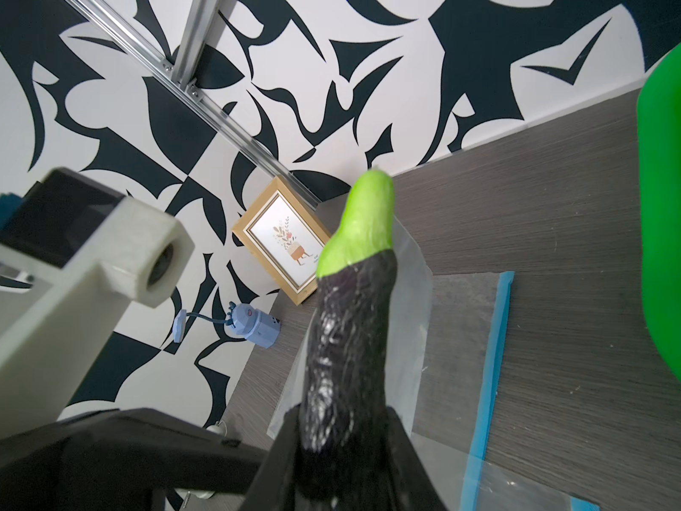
please estimate depth for the eggplant @ x=350, y=335
[cm] -> 6.6 cm
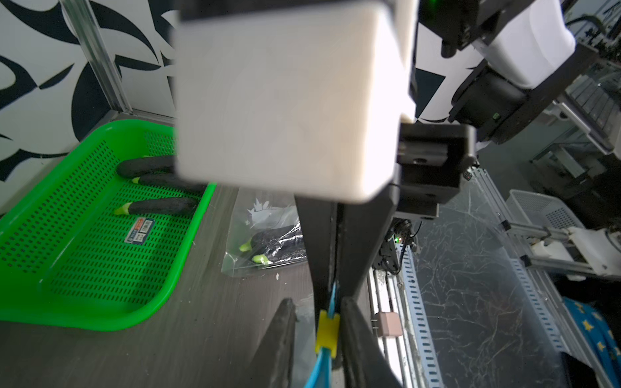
please estimate depth for point x=155, y=61
[cm] -> 58.3 cm
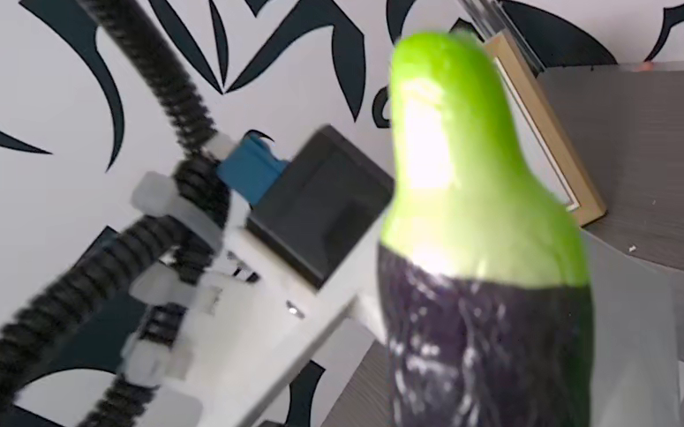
please estimate depth for the eggplant @ x=484, y=357
[cm] -> 6.6 cm
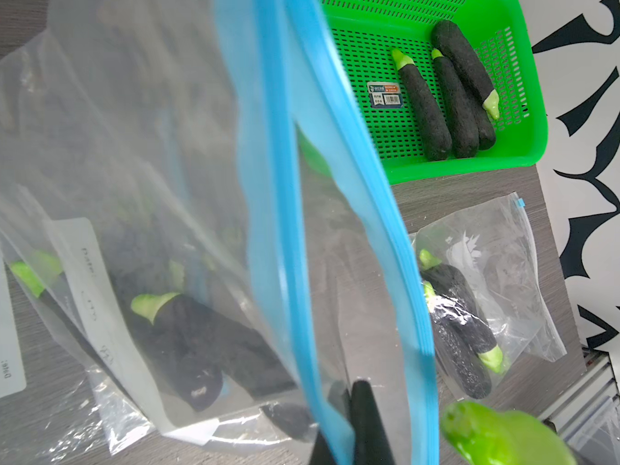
please estimate depth for the green basket @ x=520, y=122
[cm] -> 40.4 cm
